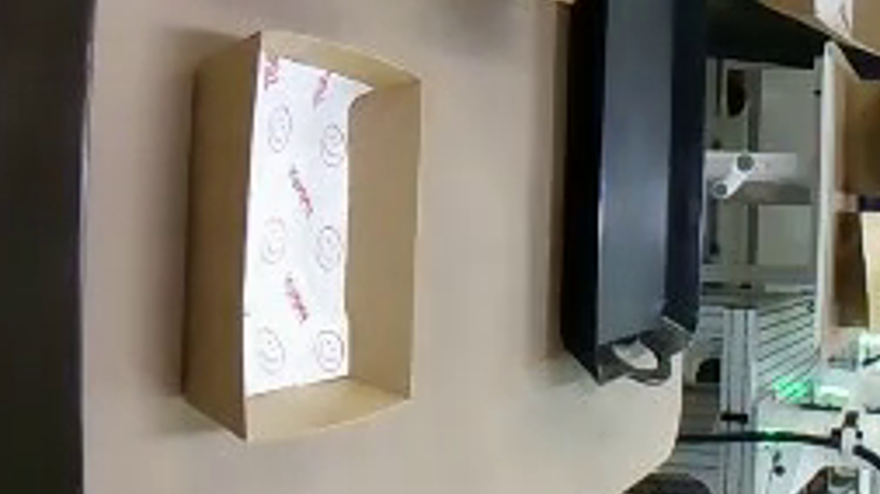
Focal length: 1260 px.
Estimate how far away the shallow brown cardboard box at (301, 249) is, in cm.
50.6
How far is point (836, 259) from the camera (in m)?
2.50
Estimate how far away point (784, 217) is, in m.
2.59
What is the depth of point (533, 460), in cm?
78.2
